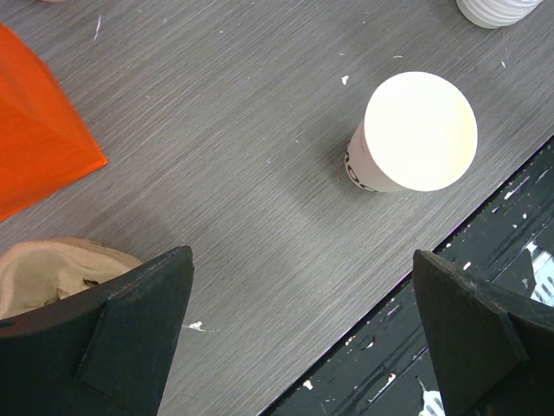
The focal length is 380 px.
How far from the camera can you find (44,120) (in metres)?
0.248

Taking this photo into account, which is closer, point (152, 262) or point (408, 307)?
point (152, 262)

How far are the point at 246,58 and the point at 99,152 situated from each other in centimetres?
16.3

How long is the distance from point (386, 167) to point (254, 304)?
0.180 m

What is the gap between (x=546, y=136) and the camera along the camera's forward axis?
0.391m

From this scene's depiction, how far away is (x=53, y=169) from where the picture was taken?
0.304 meters

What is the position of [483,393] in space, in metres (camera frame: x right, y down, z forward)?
(0.050, 0.045, 0.086)

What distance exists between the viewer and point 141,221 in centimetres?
35.2

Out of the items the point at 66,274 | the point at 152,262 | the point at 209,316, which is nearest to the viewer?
the point at 152,262

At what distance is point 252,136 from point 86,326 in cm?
30.2

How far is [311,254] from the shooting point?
361 millimetres

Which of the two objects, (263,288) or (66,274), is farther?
(263,288)

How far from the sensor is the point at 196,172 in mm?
360

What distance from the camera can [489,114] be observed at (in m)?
0.388

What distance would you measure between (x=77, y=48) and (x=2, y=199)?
155 millimetres

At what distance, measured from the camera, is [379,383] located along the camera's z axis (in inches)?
13.83

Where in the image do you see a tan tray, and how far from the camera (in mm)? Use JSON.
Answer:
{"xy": [36, 269], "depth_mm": 279}

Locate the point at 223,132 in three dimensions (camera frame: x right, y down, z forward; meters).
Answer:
(-0.050, -0.073, 0.365)
